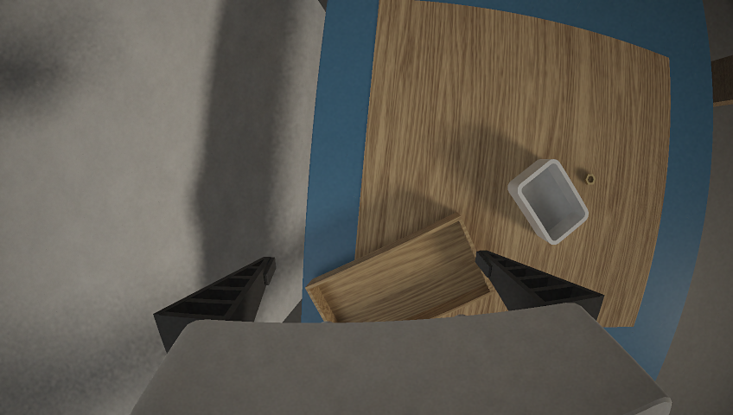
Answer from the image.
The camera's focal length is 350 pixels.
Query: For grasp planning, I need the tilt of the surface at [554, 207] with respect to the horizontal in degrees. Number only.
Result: 0
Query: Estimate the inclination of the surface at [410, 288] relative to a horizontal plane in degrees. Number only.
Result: 0
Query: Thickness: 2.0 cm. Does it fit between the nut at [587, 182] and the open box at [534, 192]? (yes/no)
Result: Yes.
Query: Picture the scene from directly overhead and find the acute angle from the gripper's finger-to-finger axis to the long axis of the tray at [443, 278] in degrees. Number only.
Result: 26
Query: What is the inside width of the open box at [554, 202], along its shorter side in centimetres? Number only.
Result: 5.0
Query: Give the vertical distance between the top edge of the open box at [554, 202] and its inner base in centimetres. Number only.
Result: 3.6
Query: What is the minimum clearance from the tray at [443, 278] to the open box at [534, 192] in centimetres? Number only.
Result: 6.5
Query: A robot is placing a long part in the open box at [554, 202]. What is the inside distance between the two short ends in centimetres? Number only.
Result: 7.2
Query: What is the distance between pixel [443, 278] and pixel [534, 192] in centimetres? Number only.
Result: 14.8
